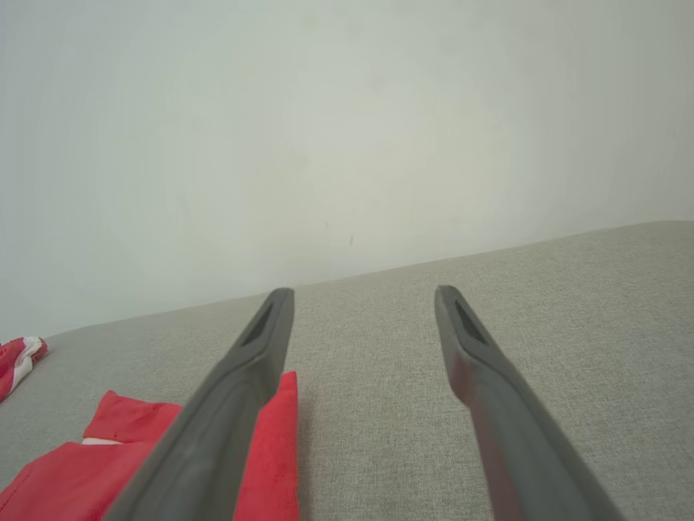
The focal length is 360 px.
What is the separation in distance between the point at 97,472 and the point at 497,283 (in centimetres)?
36.5

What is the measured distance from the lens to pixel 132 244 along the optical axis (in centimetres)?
69.8

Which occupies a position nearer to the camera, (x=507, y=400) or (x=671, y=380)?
(x=507, y=400)

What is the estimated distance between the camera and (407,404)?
0.790 feet

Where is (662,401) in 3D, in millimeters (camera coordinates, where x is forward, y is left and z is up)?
(185, -187, -83)

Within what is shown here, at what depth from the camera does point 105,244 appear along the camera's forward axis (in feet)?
2.326

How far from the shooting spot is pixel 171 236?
67.8 cm

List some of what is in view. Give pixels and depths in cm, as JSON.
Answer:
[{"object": "folded red garment", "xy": [95, 464], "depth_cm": 24.7}]

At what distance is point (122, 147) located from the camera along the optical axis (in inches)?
24.96

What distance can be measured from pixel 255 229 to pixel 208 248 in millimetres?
103

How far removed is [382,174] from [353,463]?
44.8 cm

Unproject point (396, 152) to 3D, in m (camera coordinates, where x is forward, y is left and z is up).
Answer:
(0.555, -0.078, 0.166)

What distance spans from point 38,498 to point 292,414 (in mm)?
176

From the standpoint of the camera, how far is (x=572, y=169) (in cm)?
51.6

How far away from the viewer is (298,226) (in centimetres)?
62.7

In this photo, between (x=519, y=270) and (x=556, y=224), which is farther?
(x=556, y=224)

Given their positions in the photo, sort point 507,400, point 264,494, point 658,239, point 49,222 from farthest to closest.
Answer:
1. point 49,222
2. point 658,239
3. point 264,494
4. point 507,400

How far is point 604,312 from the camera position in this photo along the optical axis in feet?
0.875
